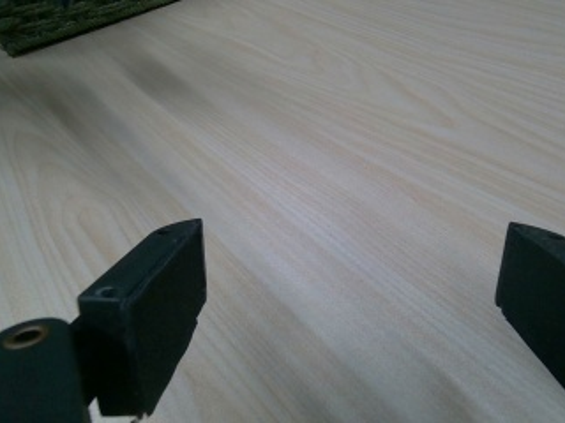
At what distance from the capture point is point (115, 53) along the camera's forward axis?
0.303m

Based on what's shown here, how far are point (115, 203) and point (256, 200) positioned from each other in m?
0.069

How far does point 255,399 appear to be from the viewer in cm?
12.2

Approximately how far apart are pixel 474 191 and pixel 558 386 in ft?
0.272

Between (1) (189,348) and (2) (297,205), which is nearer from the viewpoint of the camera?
(1) (189,348)

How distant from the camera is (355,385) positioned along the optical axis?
120mm

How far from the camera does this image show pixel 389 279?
0.467 feet

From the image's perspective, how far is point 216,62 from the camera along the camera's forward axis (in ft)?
0.893

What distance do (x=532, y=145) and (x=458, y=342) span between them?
11.4 cm

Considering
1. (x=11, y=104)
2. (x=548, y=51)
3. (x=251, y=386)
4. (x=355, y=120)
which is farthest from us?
(x=11, y=104)

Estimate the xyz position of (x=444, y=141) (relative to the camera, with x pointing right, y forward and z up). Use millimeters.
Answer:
(82, 188, 35)

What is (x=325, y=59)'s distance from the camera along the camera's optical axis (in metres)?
0.257

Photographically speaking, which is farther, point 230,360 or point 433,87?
point 433,87

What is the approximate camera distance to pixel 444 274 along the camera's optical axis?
0.460ft

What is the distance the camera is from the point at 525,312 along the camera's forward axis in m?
0.082

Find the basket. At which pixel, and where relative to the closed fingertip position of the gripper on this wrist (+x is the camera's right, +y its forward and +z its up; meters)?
(53, 18), offset (-0.198, 0.205, 0.161)

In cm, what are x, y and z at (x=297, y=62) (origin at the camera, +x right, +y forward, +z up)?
(1.0, 25.8, 10.1)

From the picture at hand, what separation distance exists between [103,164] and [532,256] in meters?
0.203
